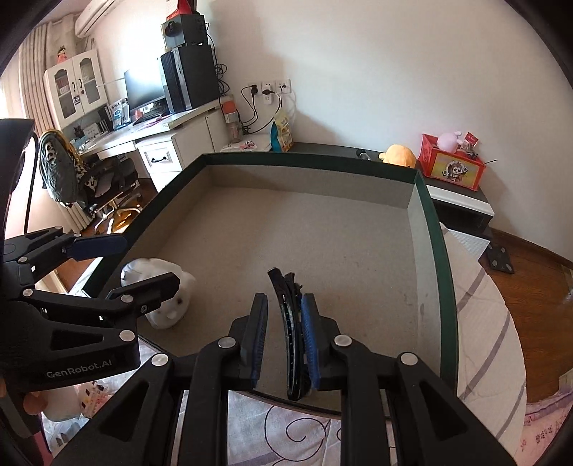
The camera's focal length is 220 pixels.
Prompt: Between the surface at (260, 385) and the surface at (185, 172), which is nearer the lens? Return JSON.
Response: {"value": "surface at (260, 385)"}

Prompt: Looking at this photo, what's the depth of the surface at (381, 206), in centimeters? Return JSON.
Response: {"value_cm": 24}

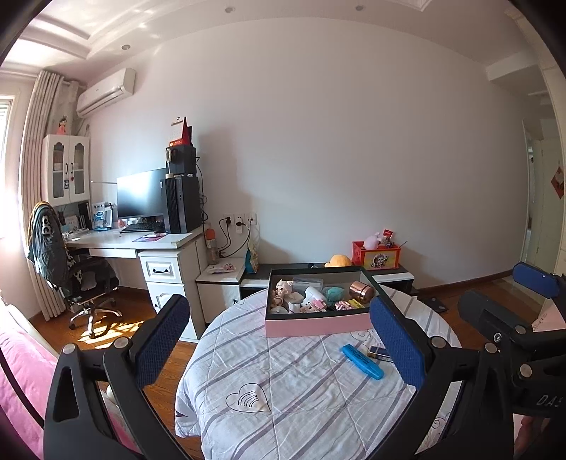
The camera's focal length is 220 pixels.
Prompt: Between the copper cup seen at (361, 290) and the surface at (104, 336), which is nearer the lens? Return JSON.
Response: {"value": "copper cup seen at (361, 290)"}

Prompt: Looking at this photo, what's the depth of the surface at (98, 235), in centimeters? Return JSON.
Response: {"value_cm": 144}

